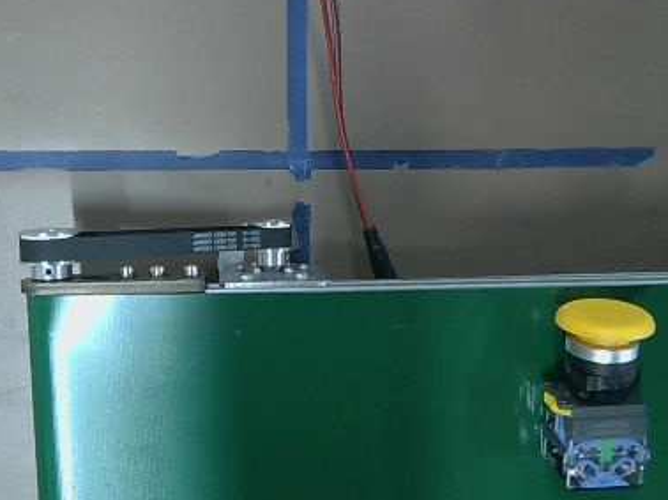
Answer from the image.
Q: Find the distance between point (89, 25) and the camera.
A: 40.3 cm
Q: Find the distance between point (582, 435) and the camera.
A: 35.7 cm
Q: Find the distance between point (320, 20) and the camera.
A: 41.6 cm
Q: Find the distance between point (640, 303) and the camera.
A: 37.7 cm
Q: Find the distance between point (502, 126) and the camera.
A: 43.5 cm
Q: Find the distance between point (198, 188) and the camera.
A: 42.0 cm
